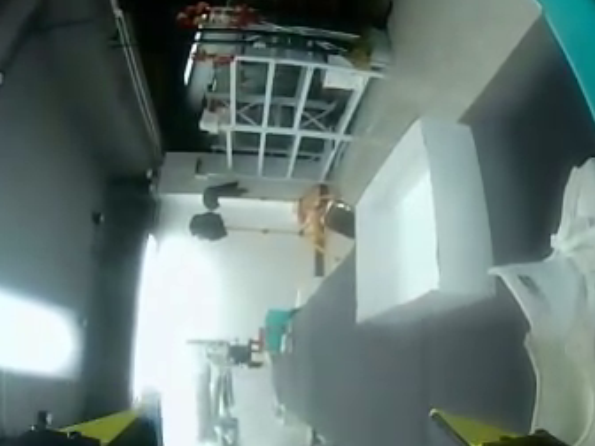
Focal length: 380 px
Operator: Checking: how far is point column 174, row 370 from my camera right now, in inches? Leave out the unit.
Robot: 163.9
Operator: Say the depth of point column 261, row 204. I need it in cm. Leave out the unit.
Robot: 515.8
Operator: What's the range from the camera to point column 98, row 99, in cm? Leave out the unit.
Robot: 363.1
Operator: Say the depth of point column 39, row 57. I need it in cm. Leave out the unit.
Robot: 258.8
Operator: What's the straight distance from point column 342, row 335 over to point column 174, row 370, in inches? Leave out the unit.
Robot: 142.5
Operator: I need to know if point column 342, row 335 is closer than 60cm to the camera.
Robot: No
